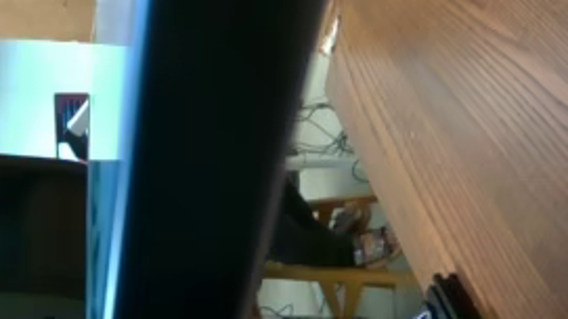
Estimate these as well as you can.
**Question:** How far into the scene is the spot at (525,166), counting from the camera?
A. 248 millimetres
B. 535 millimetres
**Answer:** B.

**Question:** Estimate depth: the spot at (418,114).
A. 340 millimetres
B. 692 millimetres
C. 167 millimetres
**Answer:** B.

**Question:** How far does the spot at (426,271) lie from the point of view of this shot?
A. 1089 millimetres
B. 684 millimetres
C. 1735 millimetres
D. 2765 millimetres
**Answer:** B.

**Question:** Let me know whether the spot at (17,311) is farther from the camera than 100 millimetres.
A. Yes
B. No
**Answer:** A.

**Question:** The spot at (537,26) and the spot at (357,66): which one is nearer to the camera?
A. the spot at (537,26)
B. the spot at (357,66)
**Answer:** A.

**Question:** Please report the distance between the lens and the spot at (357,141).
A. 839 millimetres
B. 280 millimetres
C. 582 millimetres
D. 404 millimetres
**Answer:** A.

